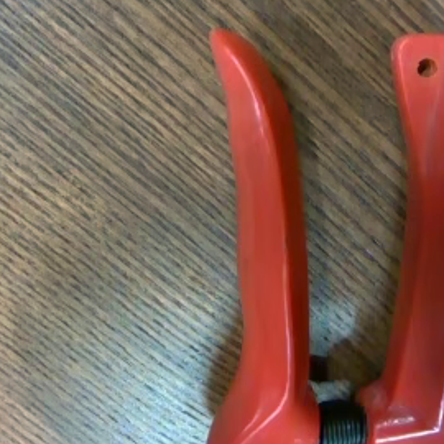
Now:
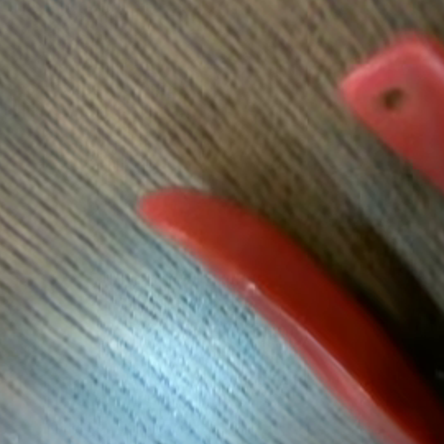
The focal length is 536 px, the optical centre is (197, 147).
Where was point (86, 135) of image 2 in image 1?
out of view
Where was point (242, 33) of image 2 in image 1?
out of view
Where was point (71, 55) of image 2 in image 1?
out of view
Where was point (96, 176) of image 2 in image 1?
out of view
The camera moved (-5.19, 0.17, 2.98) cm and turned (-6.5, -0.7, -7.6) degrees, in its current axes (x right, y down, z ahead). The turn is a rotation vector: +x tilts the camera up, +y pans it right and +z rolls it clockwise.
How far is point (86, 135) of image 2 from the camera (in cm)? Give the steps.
Same point in image 1: out of view, so can't triangulate
Depth by eye ≈ 8.5 cm
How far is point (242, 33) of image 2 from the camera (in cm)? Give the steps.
Same point in image 1: out of view, so can't triangulate
Depth by eye ≈ 7.8 cm
